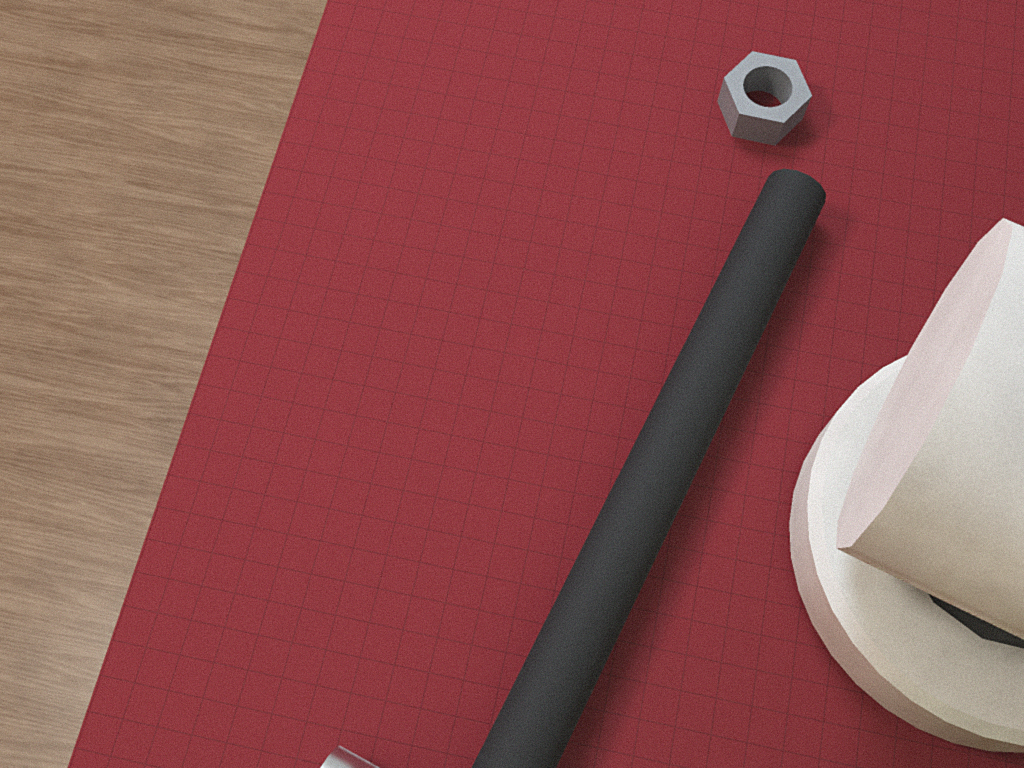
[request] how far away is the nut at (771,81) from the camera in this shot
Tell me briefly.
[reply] Somewhere near 484 mm.
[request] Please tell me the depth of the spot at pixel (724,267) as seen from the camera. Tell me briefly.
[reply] Looks like 441 mm.
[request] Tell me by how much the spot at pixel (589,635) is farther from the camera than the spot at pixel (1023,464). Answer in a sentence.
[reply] Depth difference is 99 mm.
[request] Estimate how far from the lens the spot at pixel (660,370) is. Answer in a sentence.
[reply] I'd estimate 444 mm.
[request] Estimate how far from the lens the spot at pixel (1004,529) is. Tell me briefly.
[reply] Looks like 290 mm.
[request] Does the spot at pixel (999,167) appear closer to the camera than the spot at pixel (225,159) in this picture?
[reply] Yes.
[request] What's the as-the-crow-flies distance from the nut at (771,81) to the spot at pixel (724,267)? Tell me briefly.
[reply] approx 98 mm
